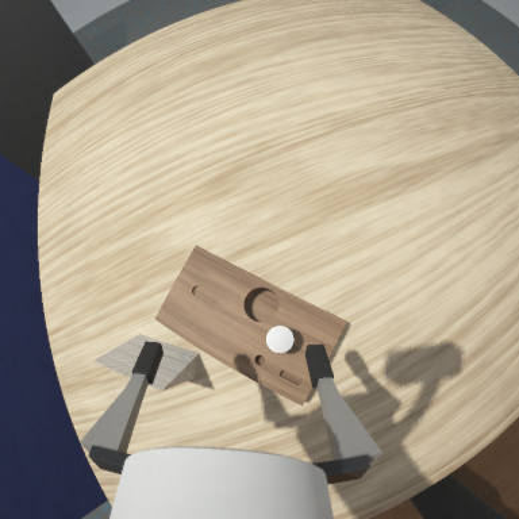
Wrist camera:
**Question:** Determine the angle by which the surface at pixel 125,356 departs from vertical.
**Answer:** 21°

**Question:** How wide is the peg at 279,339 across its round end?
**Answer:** 21 mm

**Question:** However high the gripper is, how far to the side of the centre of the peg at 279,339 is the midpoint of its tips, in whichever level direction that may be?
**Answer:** 22 mm

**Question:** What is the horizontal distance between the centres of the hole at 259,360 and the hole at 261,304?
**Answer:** 47 mm

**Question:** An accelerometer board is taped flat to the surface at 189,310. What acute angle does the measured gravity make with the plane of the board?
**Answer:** 90°

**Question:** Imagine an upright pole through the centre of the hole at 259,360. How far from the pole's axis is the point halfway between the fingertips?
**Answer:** 14 mm

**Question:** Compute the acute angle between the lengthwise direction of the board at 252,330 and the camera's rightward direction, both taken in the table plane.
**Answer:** 28°

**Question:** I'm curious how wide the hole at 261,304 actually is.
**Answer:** 30 mm

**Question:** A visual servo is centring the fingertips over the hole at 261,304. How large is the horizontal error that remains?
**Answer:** 34 mm

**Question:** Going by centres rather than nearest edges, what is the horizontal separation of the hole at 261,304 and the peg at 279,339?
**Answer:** 33 mm

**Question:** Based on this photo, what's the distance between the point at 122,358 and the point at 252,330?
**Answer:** 114 mm

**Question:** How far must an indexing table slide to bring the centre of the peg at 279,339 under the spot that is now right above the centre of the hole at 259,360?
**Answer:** 25 mm

